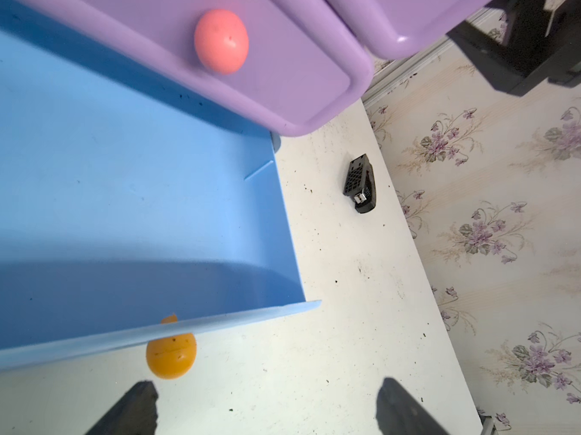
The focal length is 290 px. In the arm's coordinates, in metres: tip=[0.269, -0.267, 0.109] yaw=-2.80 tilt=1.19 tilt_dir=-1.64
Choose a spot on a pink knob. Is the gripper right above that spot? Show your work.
Pink knob: at (220, 37)
Where the gripper would land: (137, 403)
Offset right in the picture ~ -0.044 m, ignoring height (the point only appears right of the landing spot because of the viewpoint)
Offset up in the picture ~ 0.121 m
Picture right, in the arm's axes = (cos(yaw), sin(yaw)) = (cos(-2.80), sin(-2.80)) = (-0.942, -0.335)
Picture up, in the arm's axes = (-sin(yaw), cos(yaw)) = (0.335, -0.942)
Move = offset right * picture right + offset up * picture up = -0.044 * (-0.942, -0.335) + 0.121 * (0.335, -0.942) = (0.082, -0.099) m
New position = tip + move = (0.269, -0.267) + (0.082, -0.099) = (0.351, -0.366) m
Length of the move = sqrt(0.082**2 + (-0.099)**2) = 0.129 m
Lined up (within 0.02 m)? 0.129 >= 0.02, so no
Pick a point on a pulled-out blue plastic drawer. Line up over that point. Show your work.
Pulled-out blue plastic drawer: at (68, 212)
Where the gripper would land: (137, 403)
Offset right in the picture ~ -0.063 m
Offset up in the picture ~ 0.080 m
Picture right, in the arm's axes = (cos(yaw), sin(yaw)) = (cos(-2.80), sin(-2.80)) = (-0.942, -0.335)
Picture up, in the arm's axes = (-sin(yaw), cos(yaw)) = (0.335, -0.942)
Move = offset right * picture right + offset up * picture up = -0.063 * (-0.942, -0.335) + 0.080 * (0.335, -0.942) = (0.086, -0.054) m
New position = tip + move = (0.269, -0.267) + (0.086, -0.054) = (0.355, -0.321) m
Length of the move = sqrt(0.086**2 + (-0.054)**2) = 0.102 m
Lined up already (within 0.02 m)? 0.102 >= 0.02, so no
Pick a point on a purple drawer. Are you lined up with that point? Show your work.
Purple drawer: at (305, 73)
Where the gripper would land: (137, 403)
Offset right in the picture ~ 0.007 m
Offset up in the picture ~ 0.149 m
Picture right, in the arm's axes = (cos(yaw), sin(yaw)) = (cos(-2.80), sin(-2.80)) = (-0.942, -0.335)
Picture up, in the arm's axes = (-sin(yaw), cos(yaw)) = (0.335, -0.942)
Move = offset right * picture right + offset up * picture up = 0.007 * (-0.942, -0.335) + 0.149 * (0.335, -0.942) = (0.043, -0.143) m
New position = tip + move = (0.269, -0.267) + (0.043, -0.143) = (0.312, -0.410) m
Length of the move = sqrt(0.043**2 + (-0.143)**2) = 0.149 m
Lined up (within 0.02 m)? 0.149 >= 0.02, so no
